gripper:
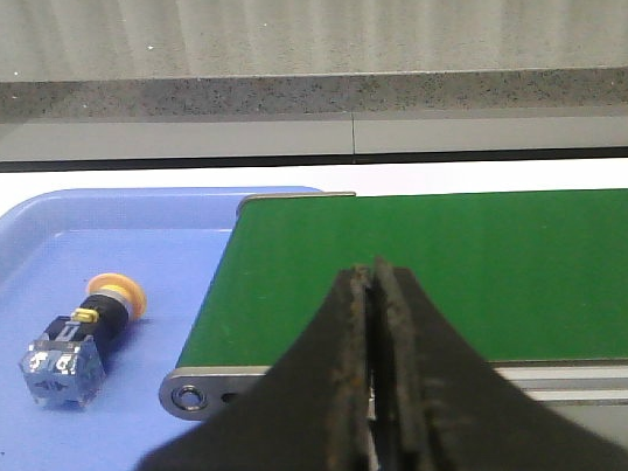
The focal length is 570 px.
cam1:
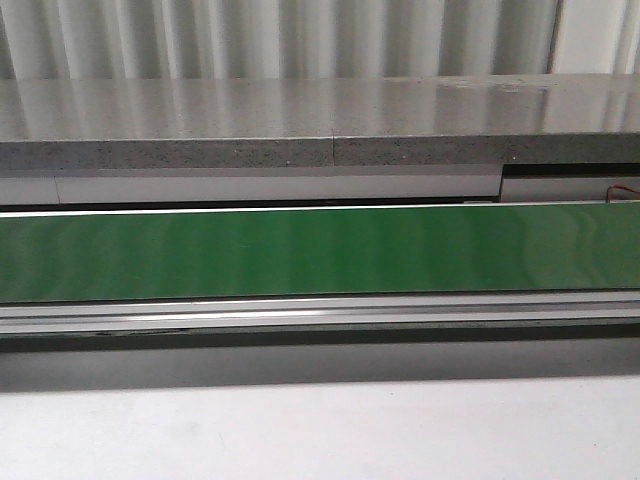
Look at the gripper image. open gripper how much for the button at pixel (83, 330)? 37 mm
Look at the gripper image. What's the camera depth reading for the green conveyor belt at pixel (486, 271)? 306 mm
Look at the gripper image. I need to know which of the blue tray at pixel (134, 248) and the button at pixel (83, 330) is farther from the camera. the blue tray
